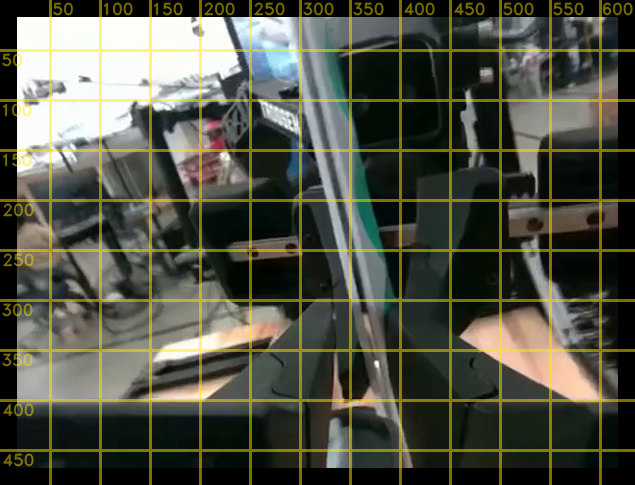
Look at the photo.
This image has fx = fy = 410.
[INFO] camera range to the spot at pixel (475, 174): 0.4 ft
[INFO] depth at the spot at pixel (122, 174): 14.7 ft
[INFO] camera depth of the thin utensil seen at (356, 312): 0.4 ft
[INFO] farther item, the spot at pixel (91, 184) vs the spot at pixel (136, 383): the spot at pixel (91, 184)
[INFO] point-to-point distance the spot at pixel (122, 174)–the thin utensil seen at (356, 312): 16.2 ft
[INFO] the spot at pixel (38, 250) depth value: 13.0 ft
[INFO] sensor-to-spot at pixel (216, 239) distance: 0.6 ft
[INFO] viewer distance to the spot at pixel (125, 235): 14.3 ft
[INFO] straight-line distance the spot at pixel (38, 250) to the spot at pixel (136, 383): 13.0 ft
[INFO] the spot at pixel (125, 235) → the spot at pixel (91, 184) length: 2.0 ft
